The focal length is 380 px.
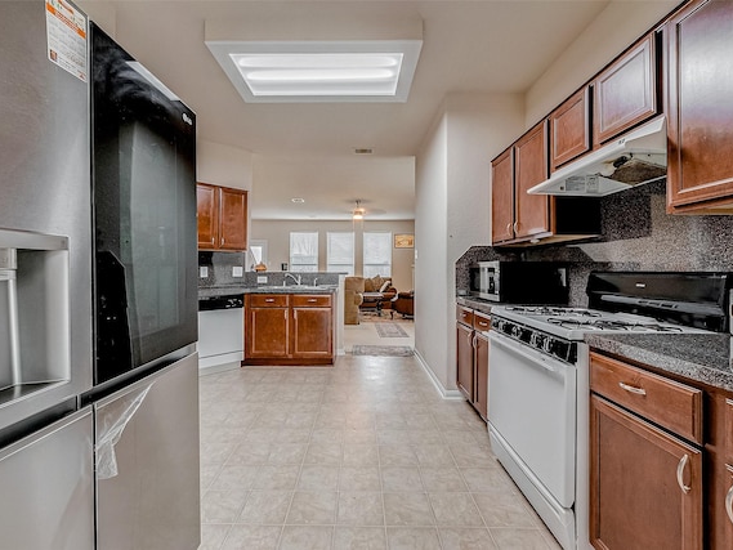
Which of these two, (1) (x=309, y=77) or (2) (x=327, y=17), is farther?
(1) (x=309, y=77)

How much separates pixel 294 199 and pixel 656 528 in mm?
7597

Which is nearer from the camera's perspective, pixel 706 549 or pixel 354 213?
pixel 706 549

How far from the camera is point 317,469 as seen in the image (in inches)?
84.1

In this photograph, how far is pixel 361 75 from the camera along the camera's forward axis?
277cm

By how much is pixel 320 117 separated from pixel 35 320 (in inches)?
134

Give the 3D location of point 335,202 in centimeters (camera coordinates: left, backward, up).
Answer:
(69, -838, 160)

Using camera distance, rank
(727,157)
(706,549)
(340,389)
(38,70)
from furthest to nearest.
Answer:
(340,389) > (727,157) > (706,549) > (38,70)

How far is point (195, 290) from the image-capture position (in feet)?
4.26

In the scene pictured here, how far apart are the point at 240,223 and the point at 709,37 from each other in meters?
4.19

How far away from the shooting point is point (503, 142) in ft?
10.8

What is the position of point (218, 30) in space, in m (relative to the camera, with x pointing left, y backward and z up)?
(0.90, -2.27, 1.48)

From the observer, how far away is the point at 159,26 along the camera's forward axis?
2.32 metres

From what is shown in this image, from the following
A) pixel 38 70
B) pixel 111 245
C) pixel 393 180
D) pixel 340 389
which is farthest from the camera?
pixel 393 180

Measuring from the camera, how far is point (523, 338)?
1867mm

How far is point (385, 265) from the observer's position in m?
11.0

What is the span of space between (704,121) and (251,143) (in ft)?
13.5

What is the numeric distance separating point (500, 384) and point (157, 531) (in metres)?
1.73

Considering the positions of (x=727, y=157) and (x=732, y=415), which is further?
(x=727, y=157)

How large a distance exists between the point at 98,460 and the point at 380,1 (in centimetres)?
245

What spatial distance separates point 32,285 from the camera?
2.25ft

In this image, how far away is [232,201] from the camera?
4435 mm

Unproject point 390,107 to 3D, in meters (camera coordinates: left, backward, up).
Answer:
(-0.22, -3.46, 1.52)
